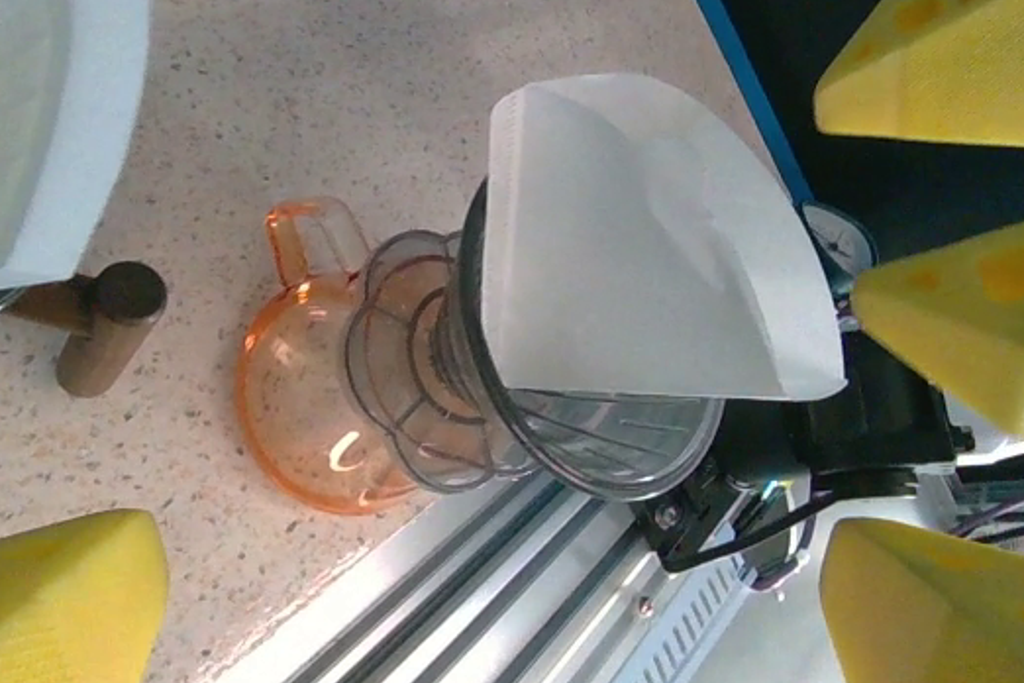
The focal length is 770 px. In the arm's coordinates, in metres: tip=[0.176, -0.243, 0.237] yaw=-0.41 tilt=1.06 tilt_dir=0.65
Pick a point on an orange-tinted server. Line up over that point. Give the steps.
Orange-tinted server: at (295, 417)
Going straight down, the gripper lands at: (55, 572)
Error right in the picture ~ 0.075 m
Error up in the picture ~ 0.062 m
Picture right, in the arm's axes = (cos(yaw), sin(yaw)) = (cos(-0.41), sin(-0.41)) = (0.917, -0.399)
Picture up, in the arm's axes = (-sin(yaw), cos(yaw)) = (0.399, 0.917)
Move = error right * picture right + error up * picture up = 0.075 * (0.917, -0.399) + 0.062 * (0.399, 0.917) = (0.094, 0.027) m
Goal = tip + move = (0.176, -0.243) + (0.094, 0.027) = (0.270, -0.216) m
Length of the move = sqrt(0.094**2 + 0.027**2) = 0.098 m
Already lined up (within 0.02 m)? 0.098 >= 0.02, so no
